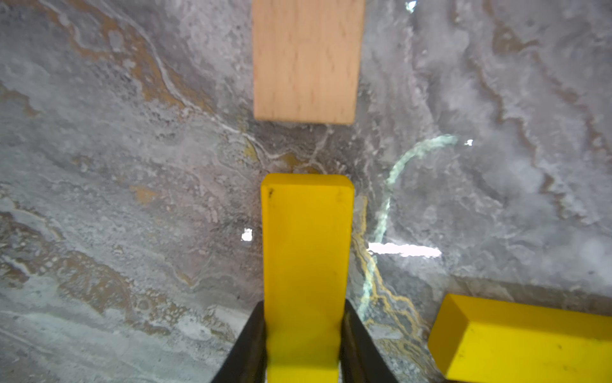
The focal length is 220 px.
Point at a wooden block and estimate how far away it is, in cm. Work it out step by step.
Position in the image: (306, 60)
Opposite edges: (252, 62), (360, 62)
Size in the image = 360 - 252 = 108 px
Actual size ≈ 2.9 cm
Depth = focal length · actual size / size in the image = 220 · 2.9 / 108 = 5.9 cm
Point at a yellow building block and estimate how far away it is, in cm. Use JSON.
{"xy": [306, 238], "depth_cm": 7.2}
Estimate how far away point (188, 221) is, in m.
0.088
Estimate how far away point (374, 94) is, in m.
0.073
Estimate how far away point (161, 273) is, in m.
0.096
